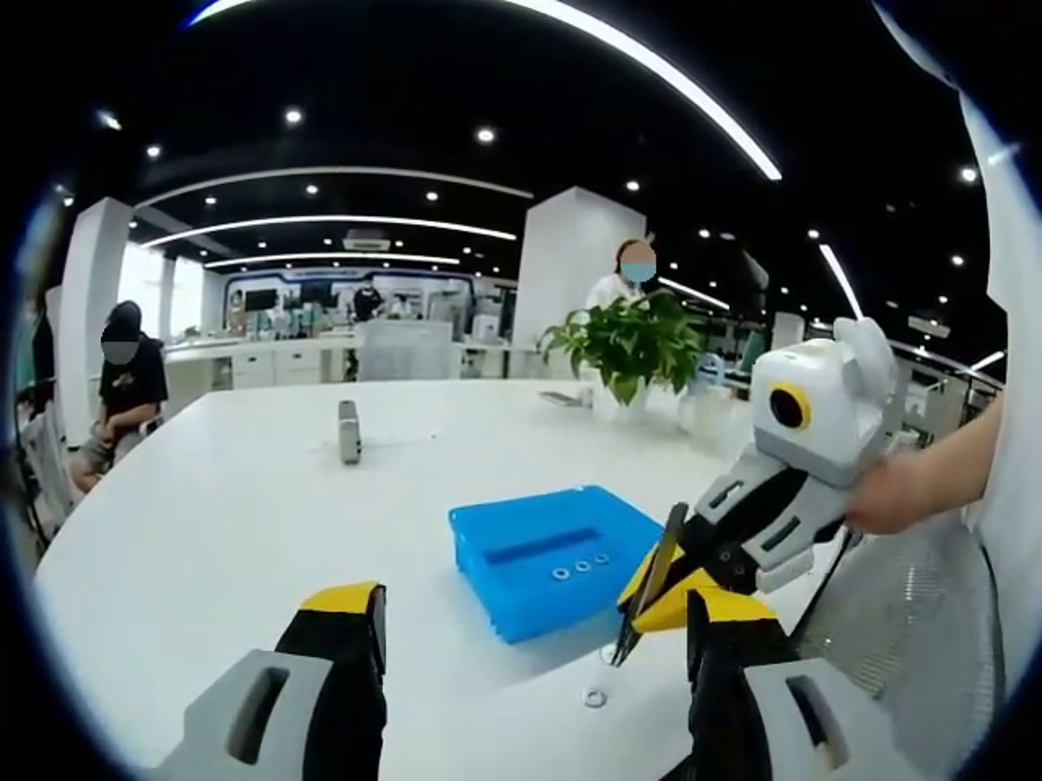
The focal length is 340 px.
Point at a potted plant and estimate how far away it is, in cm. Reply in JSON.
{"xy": [642, 342], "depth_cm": 70.8}
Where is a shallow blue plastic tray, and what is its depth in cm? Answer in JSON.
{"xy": [547, 560], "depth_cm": 30.7}
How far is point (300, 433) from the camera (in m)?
0.53
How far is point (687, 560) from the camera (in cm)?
16.3
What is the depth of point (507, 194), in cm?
331.0
